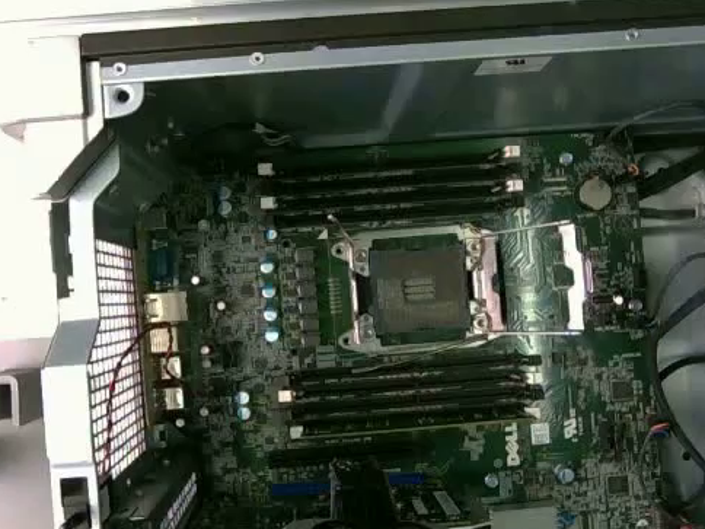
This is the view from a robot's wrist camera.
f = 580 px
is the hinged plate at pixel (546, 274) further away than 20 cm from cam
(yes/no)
yes
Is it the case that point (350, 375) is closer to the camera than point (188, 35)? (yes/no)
no
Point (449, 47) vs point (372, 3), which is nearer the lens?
That's point (449, 47).
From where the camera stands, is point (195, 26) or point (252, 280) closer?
Looks like point (195, 26).
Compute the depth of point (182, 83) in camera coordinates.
Looks like 21.3 cm.
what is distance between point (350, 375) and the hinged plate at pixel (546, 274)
About 13.6 cm, straight-line.
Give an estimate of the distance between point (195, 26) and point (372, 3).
It's about 20.6 cm.
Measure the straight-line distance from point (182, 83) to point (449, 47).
Roughly 9.9 cm in a straight line.
